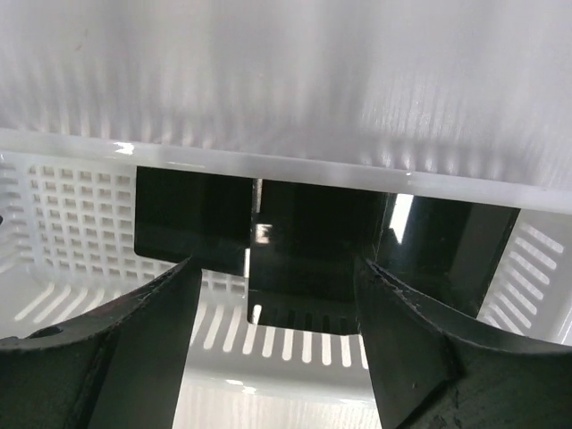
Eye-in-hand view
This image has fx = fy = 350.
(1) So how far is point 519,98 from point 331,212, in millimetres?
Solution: approx 91mm
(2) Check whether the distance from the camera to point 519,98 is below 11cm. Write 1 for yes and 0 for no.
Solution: 0
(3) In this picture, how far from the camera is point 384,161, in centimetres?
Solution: Roughly 15.6cm from the viewpoint.
